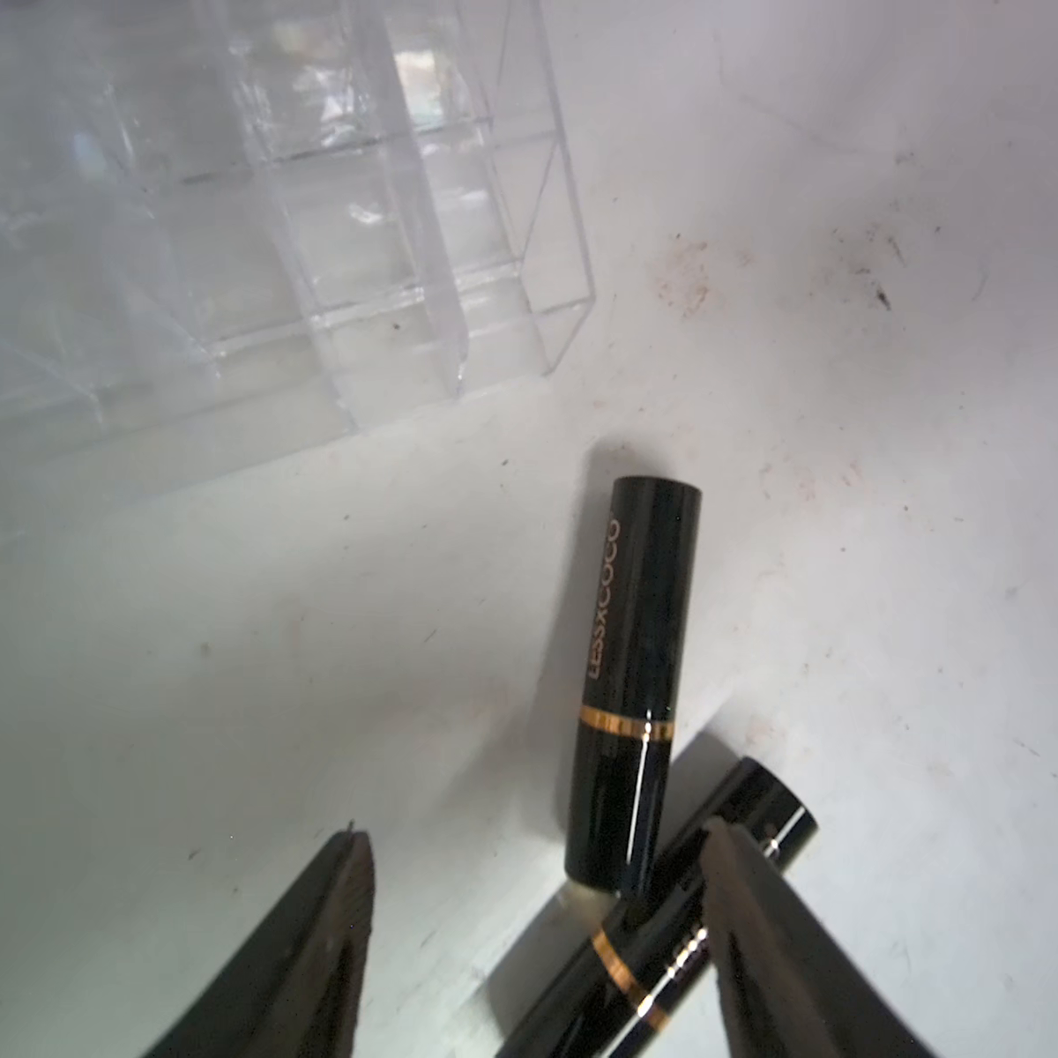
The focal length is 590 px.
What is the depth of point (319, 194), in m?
0.136
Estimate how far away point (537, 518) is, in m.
0.139
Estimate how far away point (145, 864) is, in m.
0.120
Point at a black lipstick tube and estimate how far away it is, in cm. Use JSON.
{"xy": [627, 718], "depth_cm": 11.9}
